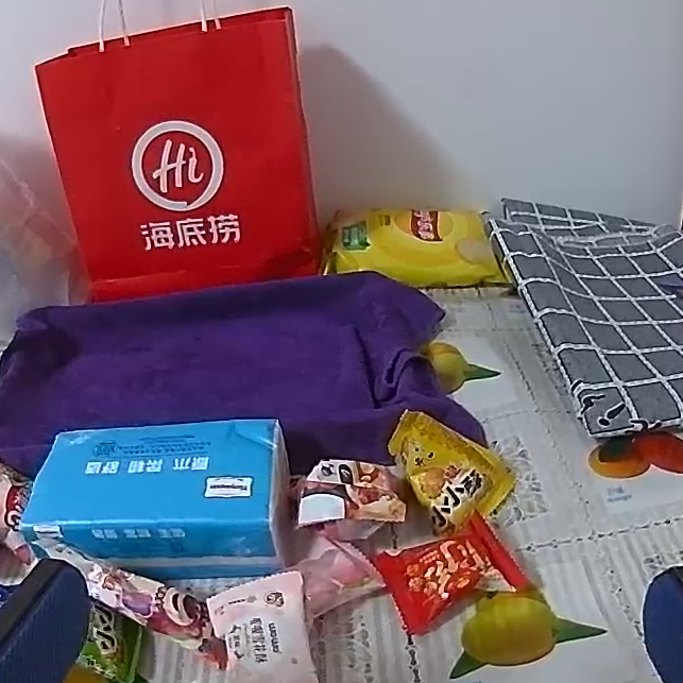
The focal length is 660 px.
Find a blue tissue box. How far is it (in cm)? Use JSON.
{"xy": [150, 499], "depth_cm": 35.1}
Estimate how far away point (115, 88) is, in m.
0.488
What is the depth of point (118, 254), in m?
0.584
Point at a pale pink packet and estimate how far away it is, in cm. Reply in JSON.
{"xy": [268, 671], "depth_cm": 29.6}
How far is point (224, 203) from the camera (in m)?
0.557
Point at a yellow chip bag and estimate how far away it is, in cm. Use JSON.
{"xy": [457, 475], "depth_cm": 38.8}
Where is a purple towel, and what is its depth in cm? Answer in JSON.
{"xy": [321, 355], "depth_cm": 54.8}
